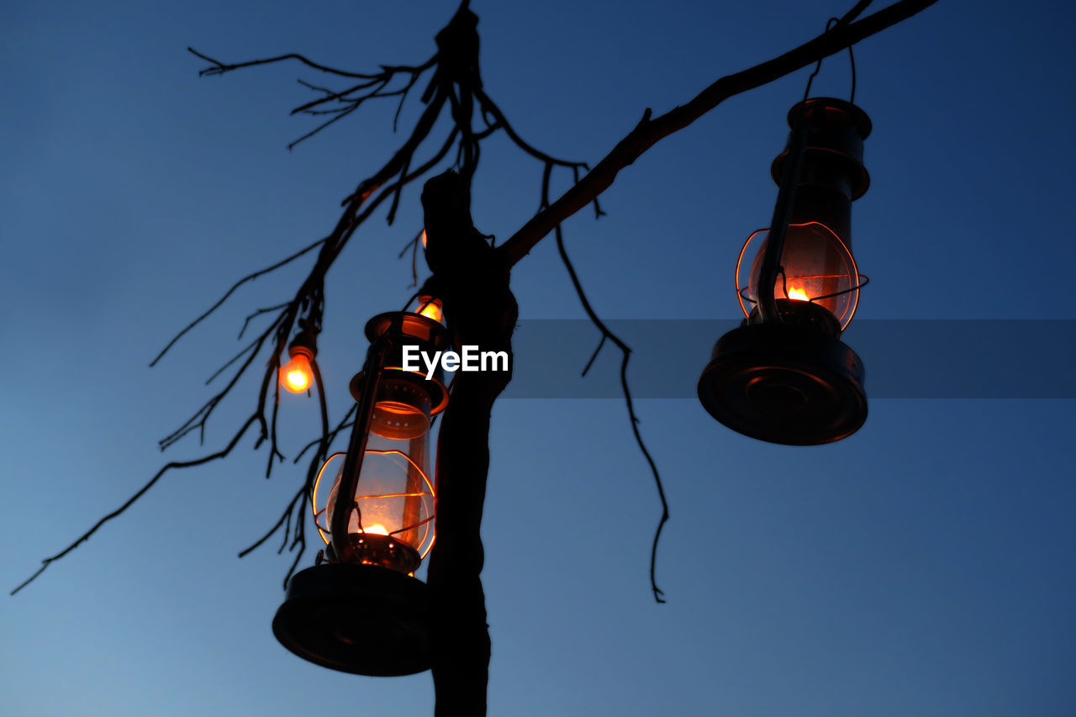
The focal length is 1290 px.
* **the hanging lantern near [373, 514] depth (from camera):** 1133 mm
* **depth to the tree trunk:** 997 mm
* **the silhouetted branch near [627, 402] z-depth:** 1055 mm
* **pixel [792, 410] depth estimate:** 1009 mm
* **distance from the hanging lantern near [373, 514] to the silhouetted branch near [627, 402]:** 252 mm
* **lens-to-pixel [783, 362] distance:** 960 mm
